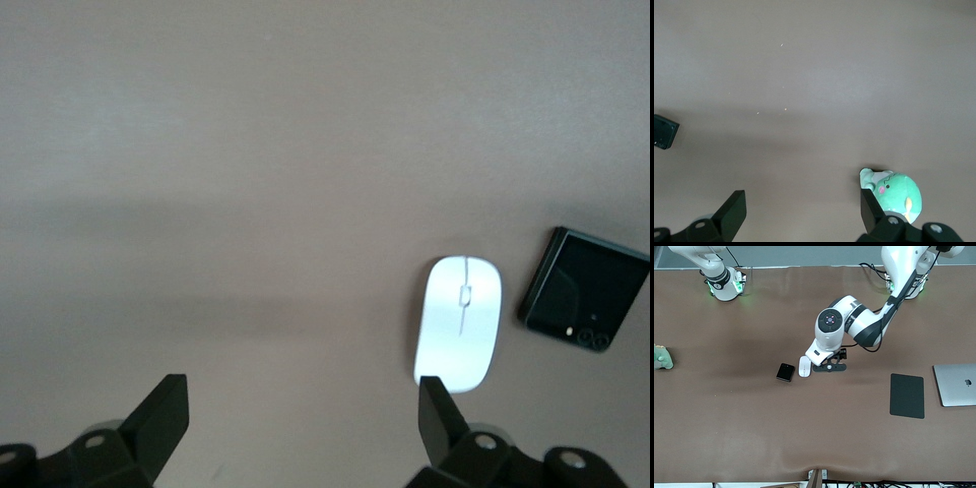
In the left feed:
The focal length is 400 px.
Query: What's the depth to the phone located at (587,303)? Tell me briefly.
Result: Maybe 29.6cm.
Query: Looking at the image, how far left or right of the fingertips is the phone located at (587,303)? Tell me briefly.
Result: 20.7cm to the right, roughly.
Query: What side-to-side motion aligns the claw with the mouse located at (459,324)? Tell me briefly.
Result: Probably 10.7cm to the right.
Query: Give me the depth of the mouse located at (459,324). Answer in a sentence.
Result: The camera is 29.1cm from the mouse located at (459,324).
